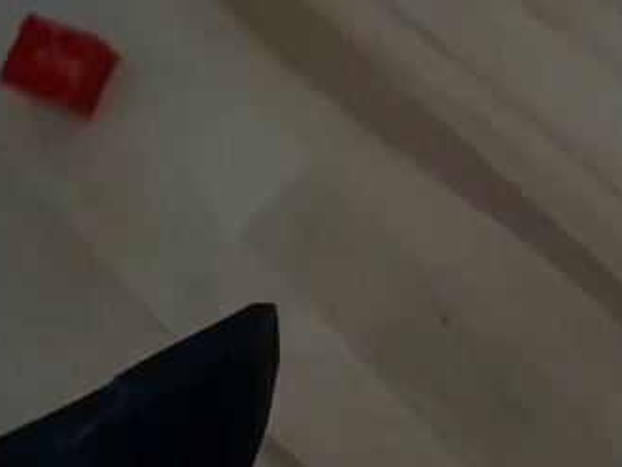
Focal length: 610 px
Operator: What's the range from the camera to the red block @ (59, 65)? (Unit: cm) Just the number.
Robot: 26.4
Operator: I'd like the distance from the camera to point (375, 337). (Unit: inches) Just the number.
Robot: 9.6
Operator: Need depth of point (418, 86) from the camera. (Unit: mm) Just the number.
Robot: 254
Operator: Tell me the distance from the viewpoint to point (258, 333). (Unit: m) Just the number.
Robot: 0.095
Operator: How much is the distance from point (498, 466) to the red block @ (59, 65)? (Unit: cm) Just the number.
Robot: 23.5
